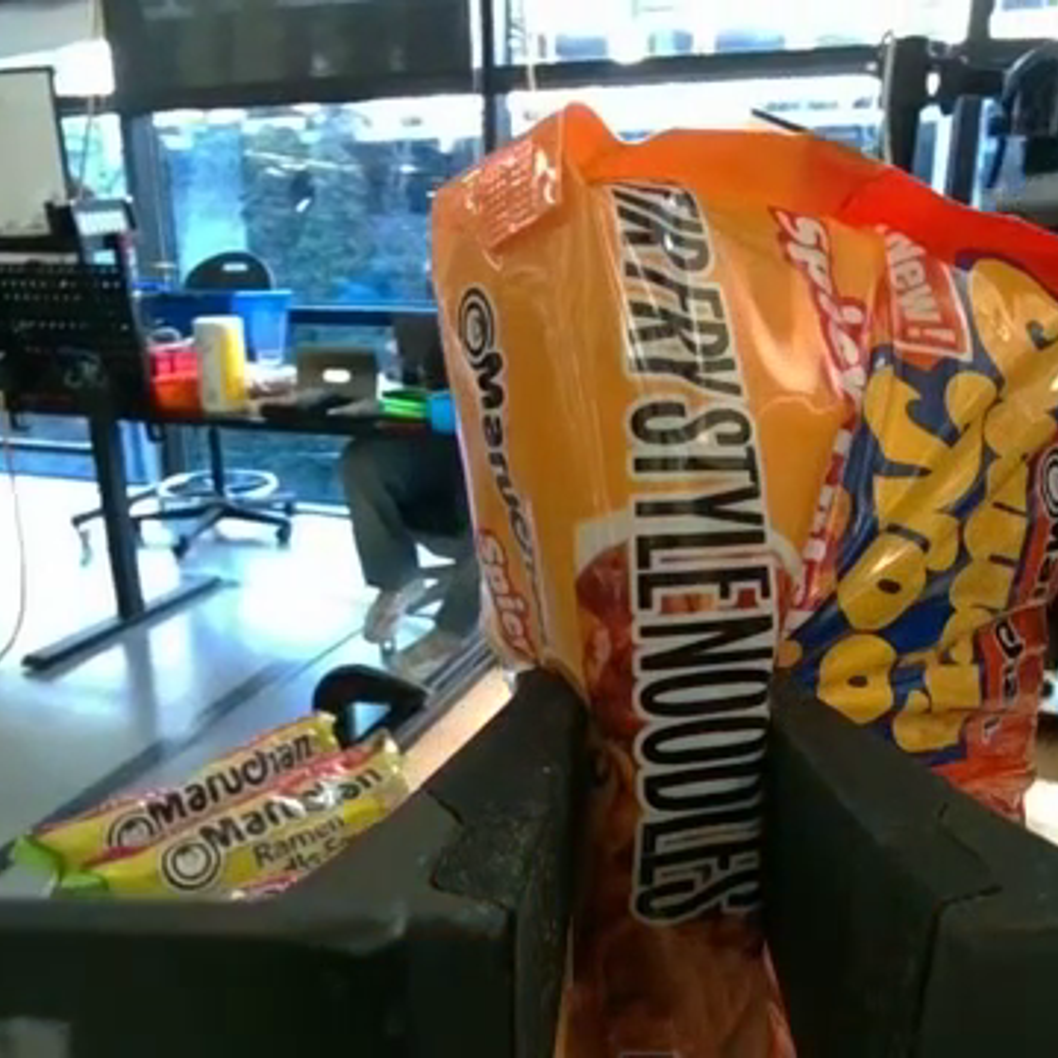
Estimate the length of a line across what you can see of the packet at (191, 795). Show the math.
Physical size ≈ 12.8 cm
Edges: (26, 865), (332, 736)
Size in the image = √((332 − 26)² + (865 − 736)²) = 332 px
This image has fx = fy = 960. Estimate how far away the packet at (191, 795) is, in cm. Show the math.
Distance from the camera = focal length × physical size ÷ size in the image = 960 × 12.8 ÷ 332 = 37.0 cm
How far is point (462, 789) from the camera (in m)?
0.074
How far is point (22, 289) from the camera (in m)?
2.302
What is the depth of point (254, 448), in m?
4.053
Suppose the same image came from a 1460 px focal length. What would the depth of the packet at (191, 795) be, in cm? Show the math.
Distance from the camera = focal length × physical size ÷ size in the image = 1460 × 12.8 ÷ 332 = 56.3 cm
